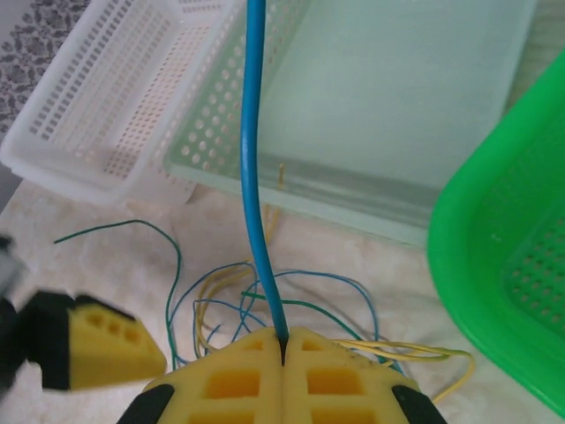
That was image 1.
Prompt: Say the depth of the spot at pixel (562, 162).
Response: The camera is 8.8 in from the spot at pixel (562, 162).

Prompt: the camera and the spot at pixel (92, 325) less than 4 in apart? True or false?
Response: False.

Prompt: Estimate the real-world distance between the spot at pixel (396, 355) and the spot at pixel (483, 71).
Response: They're about 9.9 in apart.

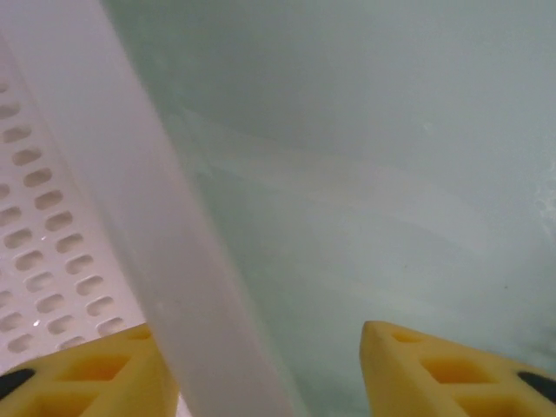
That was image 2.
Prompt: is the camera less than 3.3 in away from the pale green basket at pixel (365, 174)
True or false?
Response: False.

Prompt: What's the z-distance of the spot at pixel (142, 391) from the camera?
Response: Its depth is about 2.5 in.

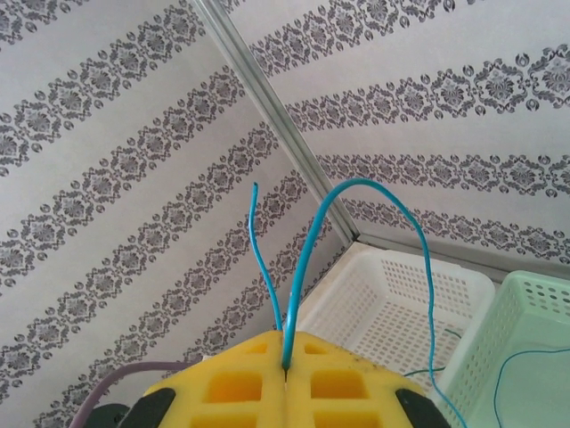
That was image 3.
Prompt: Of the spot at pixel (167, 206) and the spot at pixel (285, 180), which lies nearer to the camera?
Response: Going with the spot at pixel (167, 206).

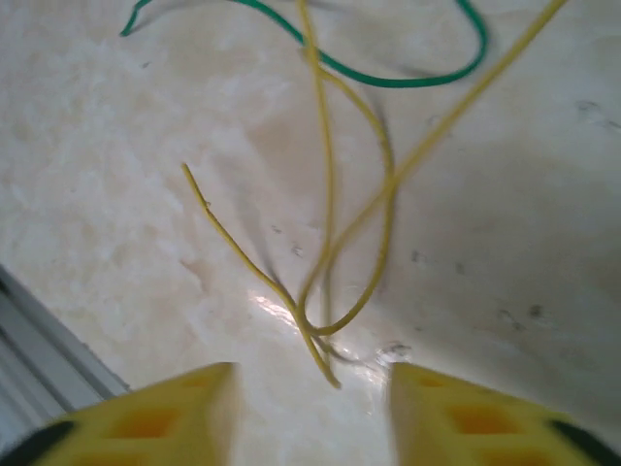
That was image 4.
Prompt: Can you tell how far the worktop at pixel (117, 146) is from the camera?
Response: I'd estimate 9.2 in.

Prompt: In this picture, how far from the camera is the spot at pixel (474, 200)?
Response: 5.7 in.

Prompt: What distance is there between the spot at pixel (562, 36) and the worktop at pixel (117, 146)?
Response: It comes to 9.1 in.

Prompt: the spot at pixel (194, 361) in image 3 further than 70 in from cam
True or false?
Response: False.

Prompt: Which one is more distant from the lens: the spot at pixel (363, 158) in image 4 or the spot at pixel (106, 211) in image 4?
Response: The spot at pixel (106, 211) in image 4 lies farther out.

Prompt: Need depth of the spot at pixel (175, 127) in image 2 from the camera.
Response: Somewhere near 6.1 in.

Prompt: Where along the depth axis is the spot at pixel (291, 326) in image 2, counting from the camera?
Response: That's 6.5 in.

